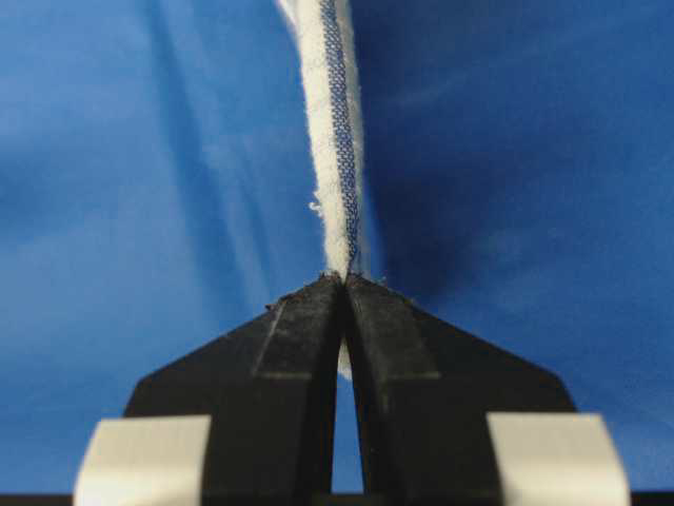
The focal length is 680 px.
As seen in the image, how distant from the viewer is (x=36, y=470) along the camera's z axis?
1.032 feet

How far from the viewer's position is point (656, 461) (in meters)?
0.274

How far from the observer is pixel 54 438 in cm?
31.3

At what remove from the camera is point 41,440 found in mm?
314

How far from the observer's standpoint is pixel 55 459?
313 millimetres

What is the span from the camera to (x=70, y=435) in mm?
312

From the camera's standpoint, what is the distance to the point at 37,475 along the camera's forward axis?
1.031ft
